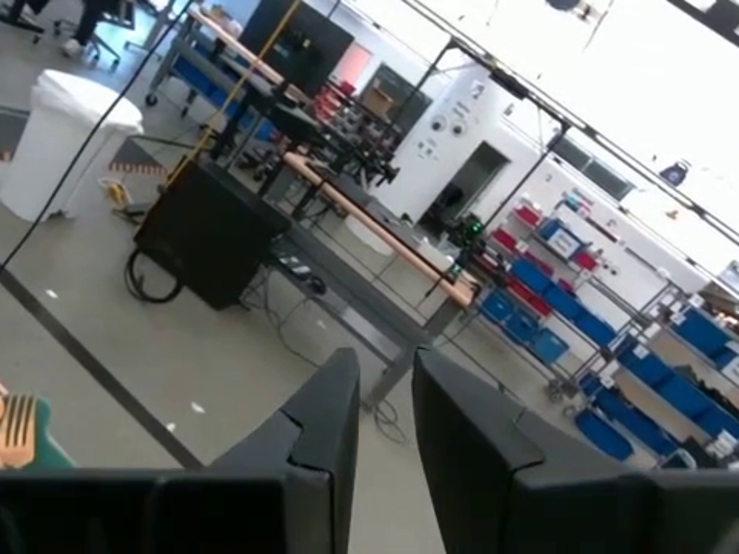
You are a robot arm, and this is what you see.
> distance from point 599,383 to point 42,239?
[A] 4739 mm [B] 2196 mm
A
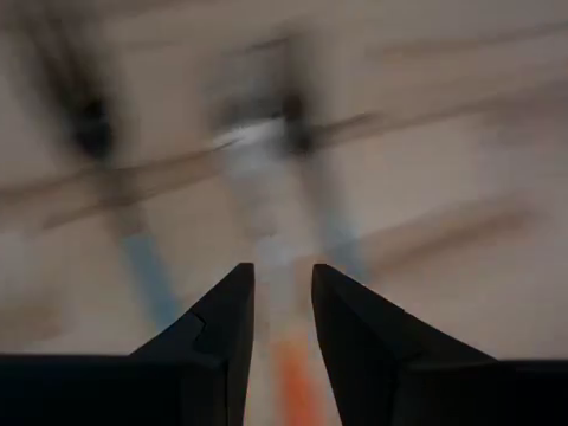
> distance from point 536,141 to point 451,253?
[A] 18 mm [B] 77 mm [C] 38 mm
B
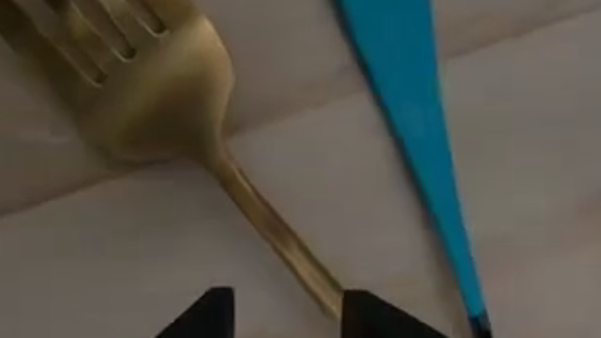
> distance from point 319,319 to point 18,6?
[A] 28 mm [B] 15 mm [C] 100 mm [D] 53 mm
C
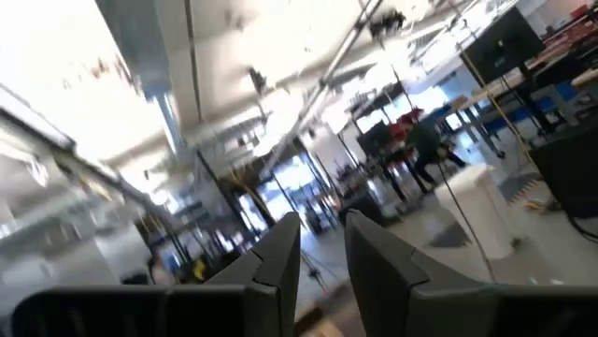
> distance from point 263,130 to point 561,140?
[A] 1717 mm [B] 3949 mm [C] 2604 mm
B
